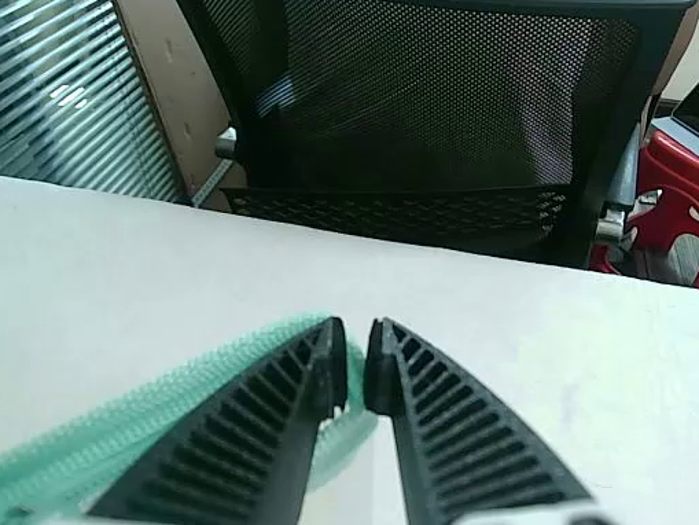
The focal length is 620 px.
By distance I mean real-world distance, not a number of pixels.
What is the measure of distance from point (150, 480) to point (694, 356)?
1.137 feet

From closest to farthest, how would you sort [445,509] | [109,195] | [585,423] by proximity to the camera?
[445,509]
[585,423]
[109,195]

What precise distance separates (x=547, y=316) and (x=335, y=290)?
133 mm

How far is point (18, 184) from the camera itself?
18.89 inches

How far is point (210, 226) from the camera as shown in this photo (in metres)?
0.439

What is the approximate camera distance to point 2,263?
42.8 cm

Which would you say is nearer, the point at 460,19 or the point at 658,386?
the point at 658,386

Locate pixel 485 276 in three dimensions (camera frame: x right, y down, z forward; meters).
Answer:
(0.088, 0.009, 0.396)

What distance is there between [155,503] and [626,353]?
327mm

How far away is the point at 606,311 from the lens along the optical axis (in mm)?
373

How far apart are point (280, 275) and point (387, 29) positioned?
0.259 metres

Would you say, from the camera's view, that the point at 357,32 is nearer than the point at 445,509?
No

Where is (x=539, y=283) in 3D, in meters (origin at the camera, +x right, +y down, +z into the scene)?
(0.122, 0.014, 0.390)

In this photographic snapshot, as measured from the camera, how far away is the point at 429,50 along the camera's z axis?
0.542 m

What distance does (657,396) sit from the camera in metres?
0.335

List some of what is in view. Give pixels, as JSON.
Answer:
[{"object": "black mesh chair", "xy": [437, 83]}]

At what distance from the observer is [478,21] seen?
19.76 inches

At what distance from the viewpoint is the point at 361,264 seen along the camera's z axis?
409 mm
